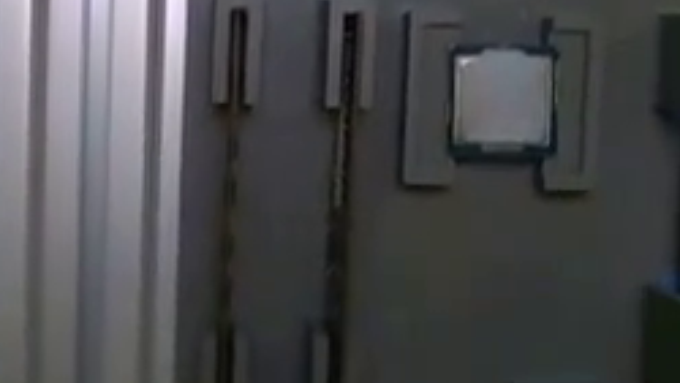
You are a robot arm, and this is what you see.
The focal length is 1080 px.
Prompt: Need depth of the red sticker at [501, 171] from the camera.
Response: I can't tell, because I don't see any red sticker.

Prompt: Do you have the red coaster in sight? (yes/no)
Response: No.

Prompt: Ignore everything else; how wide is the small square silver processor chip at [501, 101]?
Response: ~3.3 cm.

